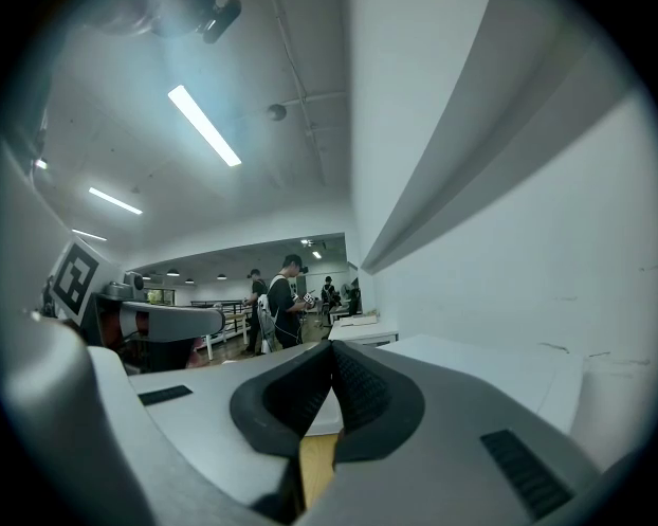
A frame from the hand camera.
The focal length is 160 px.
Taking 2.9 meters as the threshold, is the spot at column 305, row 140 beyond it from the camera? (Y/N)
N
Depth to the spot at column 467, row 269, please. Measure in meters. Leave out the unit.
0.457
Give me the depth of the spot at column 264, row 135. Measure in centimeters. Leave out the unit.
185.2
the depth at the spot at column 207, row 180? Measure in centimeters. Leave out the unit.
253.6
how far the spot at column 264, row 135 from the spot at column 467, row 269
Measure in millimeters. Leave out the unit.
2705
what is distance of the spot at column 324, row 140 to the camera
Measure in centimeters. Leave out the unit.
195.4
